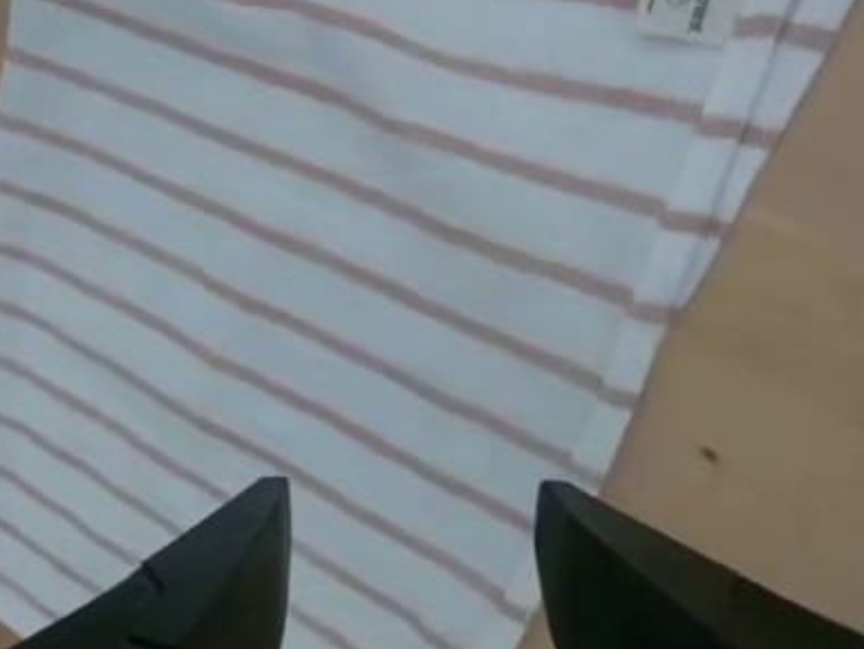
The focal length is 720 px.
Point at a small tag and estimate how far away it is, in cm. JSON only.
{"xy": [697, 7], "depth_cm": 24.3}
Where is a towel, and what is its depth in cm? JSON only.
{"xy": [363, 189], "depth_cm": 30.2}
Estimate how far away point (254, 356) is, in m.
0.337
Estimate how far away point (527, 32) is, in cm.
26.7
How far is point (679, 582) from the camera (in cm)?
7.1
